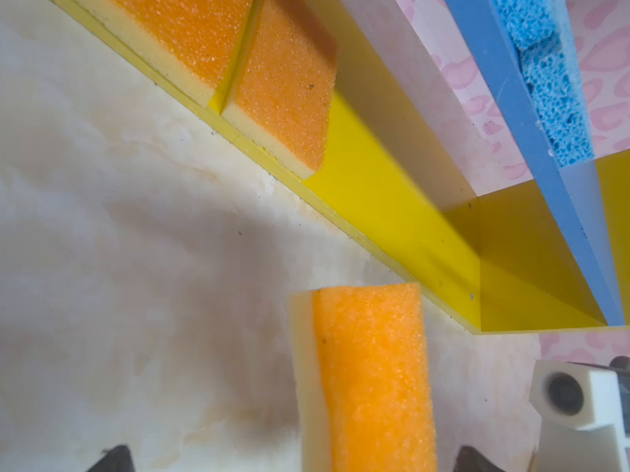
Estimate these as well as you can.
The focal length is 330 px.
With only the camera's flash lighting them and equally reflective surfaces, which should I tell someone will look brighter, the orange sponge seen at (278, 104) or the blue sponge seen at (532, 7)?
A: the orange sponge
B: the blue sponge

B

To guide a person at the camera from the orange sponge seen at (278, 104) to the blue sponge seen at (532, 7), do I say go left or right?
A: left
B: right

B

For someone standing across from the camera and looking straight back at it, is the blue sponge seen at (532, 7) to the left or right of the orange sponge seen at (278, 104)?
A: right
B: left

B

